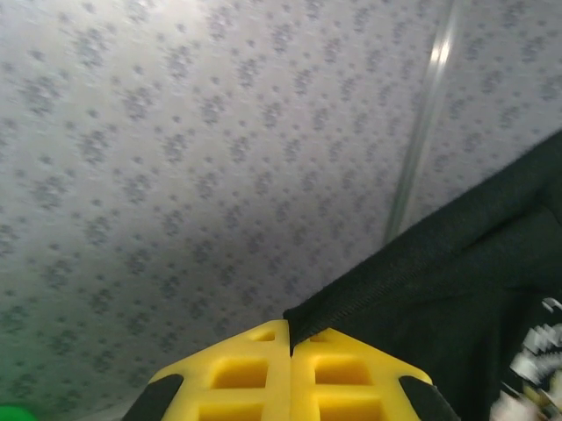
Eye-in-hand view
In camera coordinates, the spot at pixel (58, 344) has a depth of 0.55 m.
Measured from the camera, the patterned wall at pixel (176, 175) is 0.56 m away.
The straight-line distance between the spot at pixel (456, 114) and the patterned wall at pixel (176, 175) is 0.65 m.
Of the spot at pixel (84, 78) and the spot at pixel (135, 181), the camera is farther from the spot at pixel (135, 181).
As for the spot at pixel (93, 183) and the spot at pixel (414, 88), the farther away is the spot at pixel (414, 88).
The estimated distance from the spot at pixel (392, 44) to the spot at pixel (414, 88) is 0.14 m.
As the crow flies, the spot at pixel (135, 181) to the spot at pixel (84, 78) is 0.16 m.
